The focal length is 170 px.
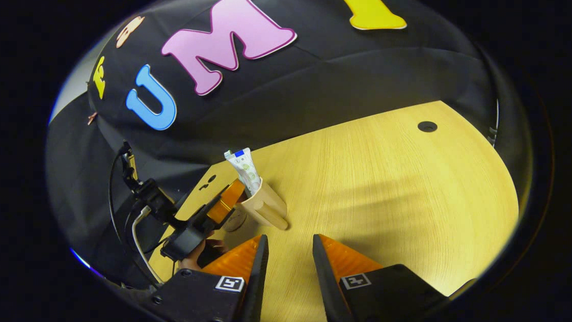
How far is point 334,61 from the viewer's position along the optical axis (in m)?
0.328

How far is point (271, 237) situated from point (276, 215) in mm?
75

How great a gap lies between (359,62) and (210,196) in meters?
0.697

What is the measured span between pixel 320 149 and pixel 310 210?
20.9 cm

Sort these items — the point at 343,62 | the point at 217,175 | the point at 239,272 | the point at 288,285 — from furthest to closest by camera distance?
the point at 217,175
the point at 343,62
the point at 288,285
the point at 239,272

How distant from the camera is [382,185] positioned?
250 mm

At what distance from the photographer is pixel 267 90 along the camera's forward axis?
1.411 feet

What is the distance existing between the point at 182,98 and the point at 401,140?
0.677 meters

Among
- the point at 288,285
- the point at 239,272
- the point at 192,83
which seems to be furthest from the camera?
the point at 192,83

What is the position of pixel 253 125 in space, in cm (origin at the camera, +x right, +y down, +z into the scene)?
(-11.3, -14.0, 55.1)

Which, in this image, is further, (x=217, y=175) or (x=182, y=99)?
(x=217, y=175)

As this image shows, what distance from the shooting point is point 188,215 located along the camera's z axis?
55.7 centimetres

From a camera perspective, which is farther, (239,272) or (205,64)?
(205,64)

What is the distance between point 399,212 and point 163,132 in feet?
2.926

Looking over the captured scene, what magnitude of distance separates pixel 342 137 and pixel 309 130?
0.462 feet

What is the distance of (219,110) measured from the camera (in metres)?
0.502

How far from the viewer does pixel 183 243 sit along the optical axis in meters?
0.158

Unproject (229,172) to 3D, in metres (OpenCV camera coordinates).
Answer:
(-0.227, 0.055, 0.635)

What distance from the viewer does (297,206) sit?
32.2 cm

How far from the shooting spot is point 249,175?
0.953 feet

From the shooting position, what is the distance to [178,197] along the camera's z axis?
2.997 feet

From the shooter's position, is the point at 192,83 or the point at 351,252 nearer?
the point at 351,252

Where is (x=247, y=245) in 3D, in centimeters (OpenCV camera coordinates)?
(-3.2, 7.8, 11.6)
